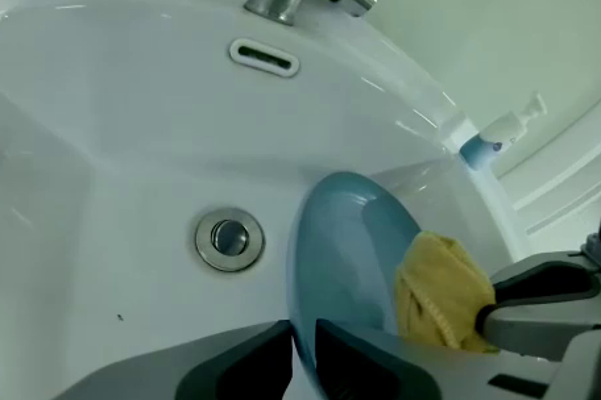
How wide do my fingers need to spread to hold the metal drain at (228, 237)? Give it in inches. About 2.4 in
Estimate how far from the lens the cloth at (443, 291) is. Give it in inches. About 4.4 in
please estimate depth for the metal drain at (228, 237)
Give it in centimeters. About 17.3 cm
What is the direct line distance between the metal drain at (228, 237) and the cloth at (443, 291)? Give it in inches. About 6.9 in
